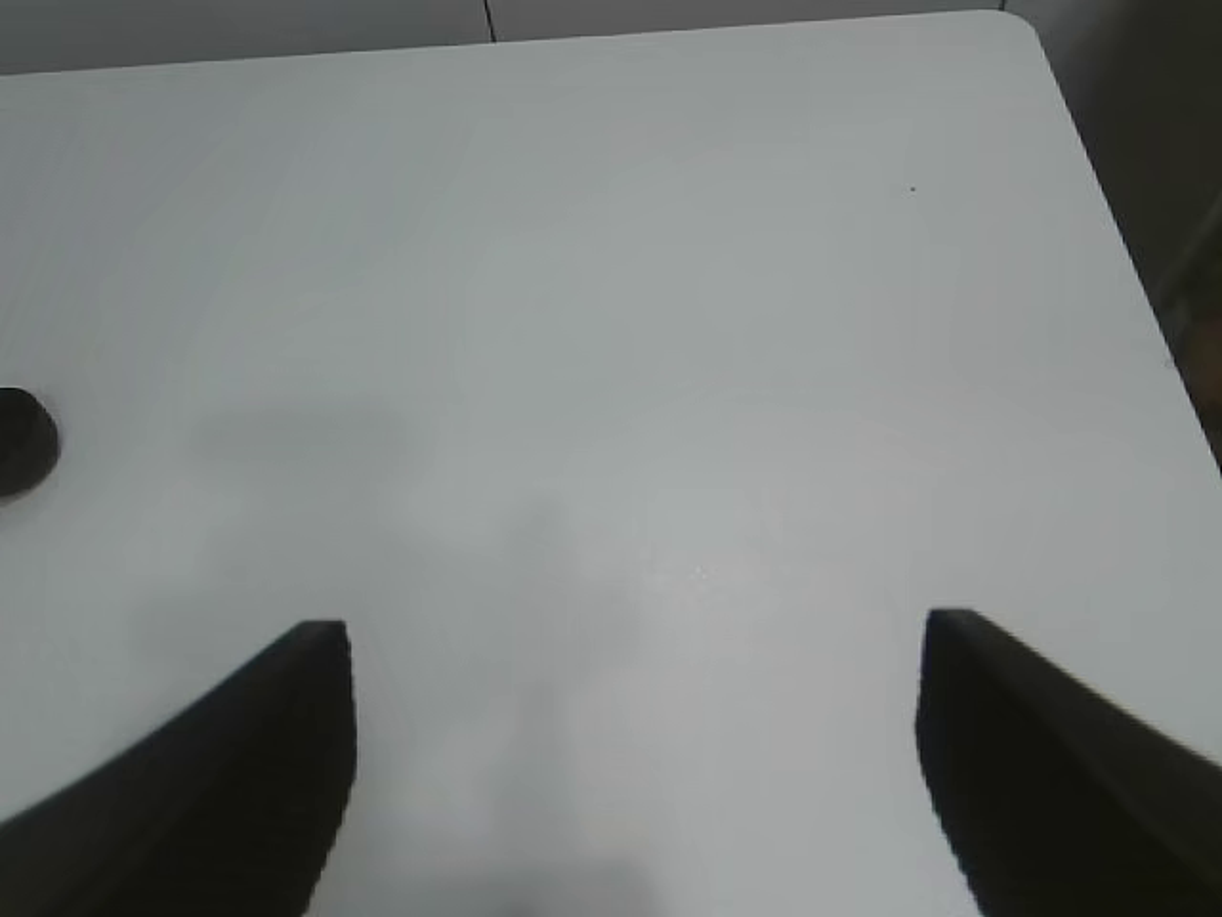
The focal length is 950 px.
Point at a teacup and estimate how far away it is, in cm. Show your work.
Position in the image: (21, 438)
Edges: (30, 394), (30, 490)
Size in the image = 490 - 394 = 96 px
Real size ~ 4.1 cm
Depth = focal length * real size / size in the image = 950 * 4.1 / 96 = 40.6 cm
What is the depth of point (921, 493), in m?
0.408
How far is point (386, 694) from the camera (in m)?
0.096
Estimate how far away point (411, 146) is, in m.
0.557
